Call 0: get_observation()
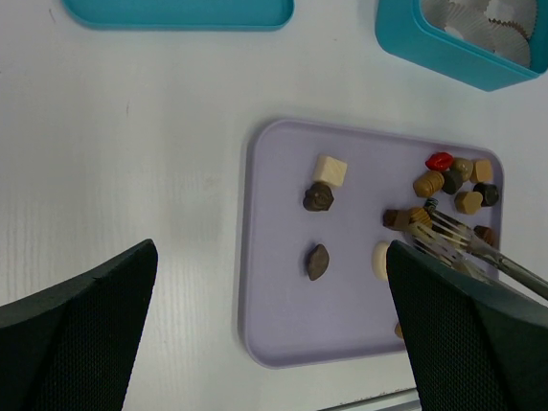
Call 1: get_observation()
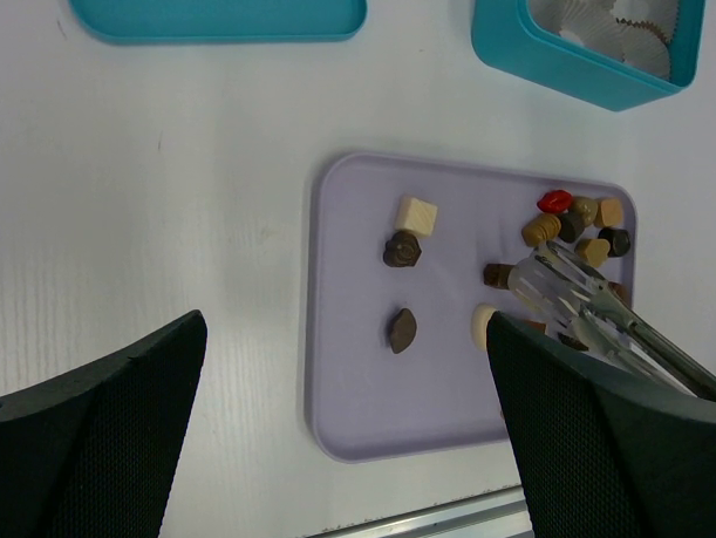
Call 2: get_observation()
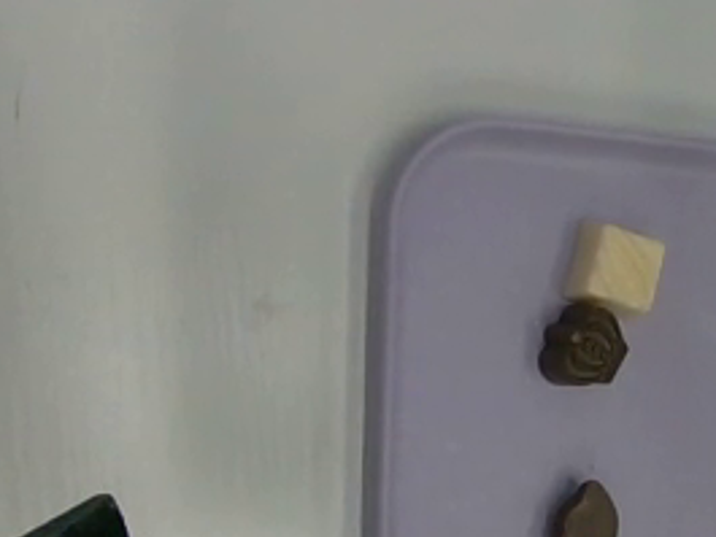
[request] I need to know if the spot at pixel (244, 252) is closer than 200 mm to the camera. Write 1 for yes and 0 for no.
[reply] 0
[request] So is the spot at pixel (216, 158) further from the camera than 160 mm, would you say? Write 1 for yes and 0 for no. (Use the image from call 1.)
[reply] 1
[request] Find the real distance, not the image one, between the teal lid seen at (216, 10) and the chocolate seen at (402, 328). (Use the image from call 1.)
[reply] 245 mm or so.
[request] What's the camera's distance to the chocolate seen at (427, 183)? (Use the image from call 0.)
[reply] It's about 384 mm away.
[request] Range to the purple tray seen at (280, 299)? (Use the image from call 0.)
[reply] Roughly 338 mm.
